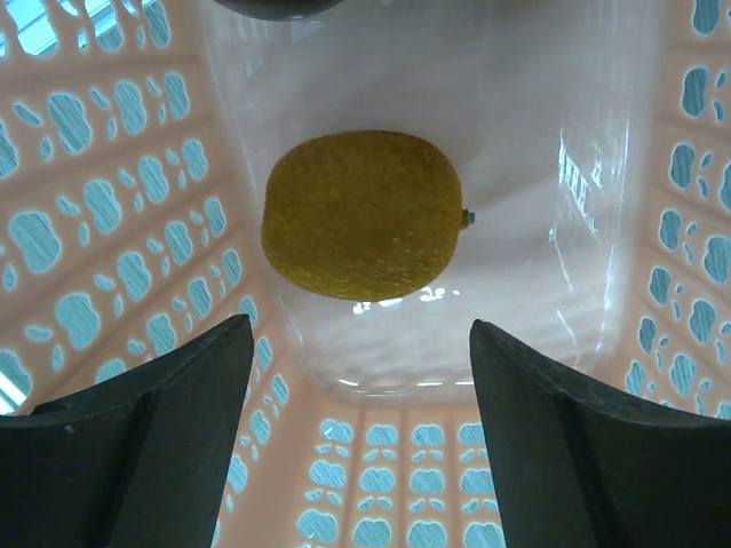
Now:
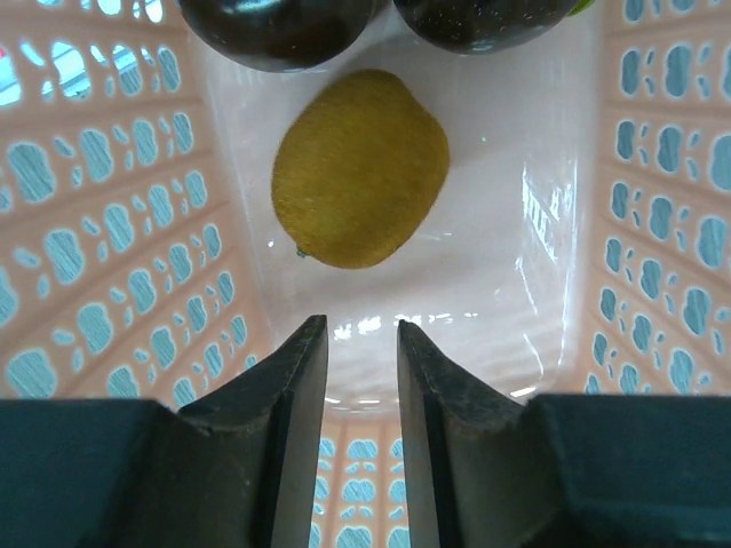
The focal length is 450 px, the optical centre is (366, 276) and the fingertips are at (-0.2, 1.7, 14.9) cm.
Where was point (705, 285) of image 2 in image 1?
out of view
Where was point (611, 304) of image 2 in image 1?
[664, 286]
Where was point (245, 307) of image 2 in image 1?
[254, 287]
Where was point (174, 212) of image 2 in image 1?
[169, 186]
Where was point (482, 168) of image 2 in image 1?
[512, 130]
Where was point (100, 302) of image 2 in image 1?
[83, 292]
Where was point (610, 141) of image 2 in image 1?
[673, 94]
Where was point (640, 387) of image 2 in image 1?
[696, 381]
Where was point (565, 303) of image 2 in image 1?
[608, 282]
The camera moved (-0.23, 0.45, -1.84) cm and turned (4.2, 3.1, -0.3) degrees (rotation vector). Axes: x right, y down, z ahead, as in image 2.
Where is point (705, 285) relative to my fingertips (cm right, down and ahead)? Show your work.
Match in image 1: out of view, so can't triangulate
Depth ≈ 13.0 cm
Right of the camera = (x - centre x) × depth / focal length = (705 - 366) × 13.0 / 450 = 9.8 cm
Down from the camera = (y - centre y) × depth / focal length = (285 - 276) × 13.0 / 450 = 0.3 cm
Offset = (right, down, depth) - fingertips = (9.8, 0.3, 13.0) - (-0.2, 1.7, 14.9) = (10.0, -1.4, -1.9) cm
Would closing now pinch that exact spot? no
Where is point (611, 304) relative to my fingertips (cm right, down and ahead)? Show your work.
Match in image 1: (664, 286)
Lens distortion: small, but the parallax is too slight for a reliable depth
Depth ≈ 18.5 cm
Right of the camera = (x - centre x) × depth / focal length = (611 - 366) × 18.5 / 450 = 10.1 cm
Down from the camera = (y - centre y) × depth / focal length = (304 - 276) × 18.5 / 450 = 1.2 cm
Offset = (right, down, depth) - fingertips = (10.1, 1.2, 18.5) - (-0.2, 1.7, 14.9) = (10.3, -0.5, 3.6) cm
Would closing now pinch that exact spot? no
